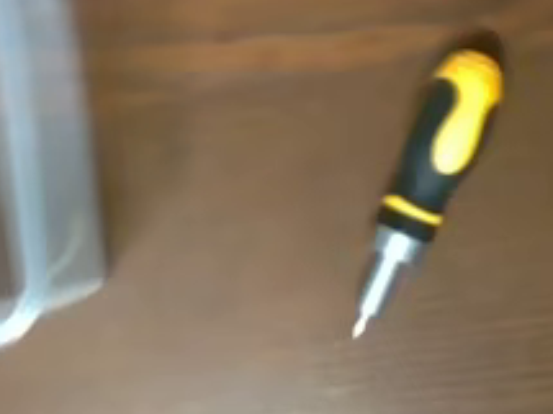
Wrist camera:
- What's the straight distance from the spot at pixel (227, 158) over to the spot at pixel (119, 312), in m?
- About 0.083 m.
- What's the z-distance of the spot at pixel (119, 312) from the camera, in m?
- About 0.366 m.
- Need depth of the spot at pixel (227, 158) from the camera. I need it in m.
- About 0.362 m.
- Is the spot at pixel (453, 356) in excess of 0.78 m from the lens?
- Nope.
